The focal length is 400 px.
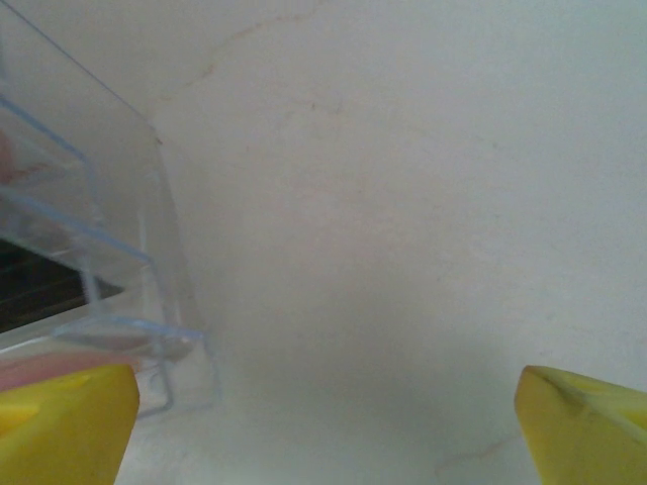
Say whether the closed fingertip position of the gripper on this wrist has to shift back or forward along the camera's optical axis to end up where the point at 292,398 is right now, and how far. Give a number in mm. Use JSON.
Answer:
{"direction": "forward", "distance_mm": 35}

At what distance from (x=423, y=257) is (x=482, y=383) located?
43 mm

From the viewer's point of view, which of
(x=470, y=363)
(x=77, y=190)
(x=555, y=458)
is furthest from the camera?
(x=77, y=190)

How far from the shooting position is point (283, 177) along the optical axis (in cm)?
13.9

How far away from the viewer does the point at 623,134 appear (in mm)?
129

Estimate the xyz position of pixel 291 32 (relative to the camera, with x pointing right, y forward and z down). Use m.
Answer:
(-0.011, 0.147, -0.078)

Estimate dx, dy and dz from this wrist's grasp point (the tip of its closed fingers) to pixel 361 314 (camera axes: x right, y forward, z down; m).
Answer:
(0.012, 0.036, -0.010)

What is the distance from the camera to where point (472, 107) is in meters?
0.136

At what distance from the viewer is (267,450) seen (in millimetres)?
127

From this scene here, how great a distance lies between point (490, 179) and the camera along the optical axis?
0.433 ft

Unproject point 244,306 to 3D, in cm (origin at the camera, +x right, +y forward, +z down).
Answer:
(-2.6, 13.4, 2.2)

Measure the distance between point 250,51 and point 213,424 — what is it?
13.3 cm

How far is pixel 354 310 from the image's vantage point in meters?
0.130

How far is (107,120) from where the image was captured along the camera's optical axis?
0.150 metres

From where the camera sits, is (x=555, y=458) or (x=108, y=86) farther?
(x=108, y=86)

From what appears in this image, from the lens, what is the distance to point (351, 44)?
0.144m

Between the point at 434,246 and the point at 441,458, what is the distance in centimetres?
6.6

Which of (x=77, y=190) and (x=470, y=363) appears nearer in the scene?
(x=470, y=363)

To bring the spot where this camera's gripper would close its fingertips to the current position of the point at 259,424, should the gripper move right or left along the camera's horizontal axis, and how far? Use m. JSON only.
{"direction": "left", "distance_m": 0.022}

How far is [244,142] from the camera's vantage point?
5.62 inches

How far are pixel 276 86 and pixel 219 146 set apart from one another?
30 millimetres

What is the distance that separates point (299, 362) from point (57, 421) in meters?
0.073

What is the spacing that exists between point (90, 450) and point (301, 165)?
0.100 meters

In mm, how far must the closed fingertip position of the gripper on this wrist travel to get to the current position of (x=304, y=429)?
43

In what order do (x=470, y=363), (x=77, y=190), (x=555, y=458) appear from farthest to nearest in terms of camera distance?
(x=77, y=190)
(x=470, y=363)
(x=555, y=458)

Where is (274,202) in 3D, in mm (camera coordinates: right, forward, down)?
(-16, 138, -14)

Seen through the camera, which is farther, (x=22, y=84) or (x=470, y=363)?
(x=22, y=84)
